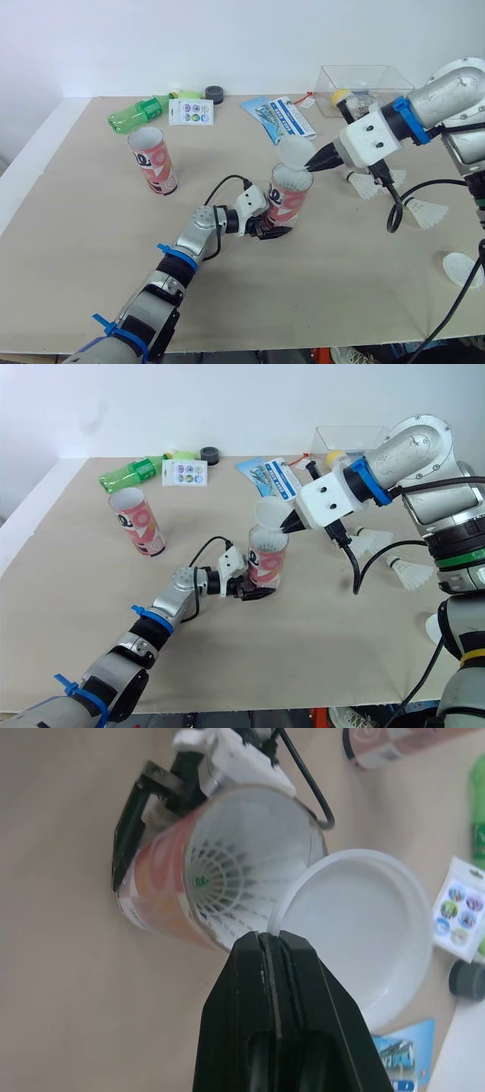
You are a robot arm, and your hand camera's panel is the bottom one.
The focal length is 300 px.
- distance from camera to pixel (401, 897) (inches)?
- approx. 4.7 in
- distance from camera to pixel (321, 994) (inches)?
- approx. 2.5 in
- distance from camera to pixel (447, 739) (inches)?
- approx. 10.1 in
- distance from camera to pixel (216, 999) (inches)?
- approx. 2.6 in
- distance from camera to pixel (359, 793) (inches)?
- approx. 13.1 in
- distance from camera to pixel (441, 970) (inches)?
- approx. 17.8 in
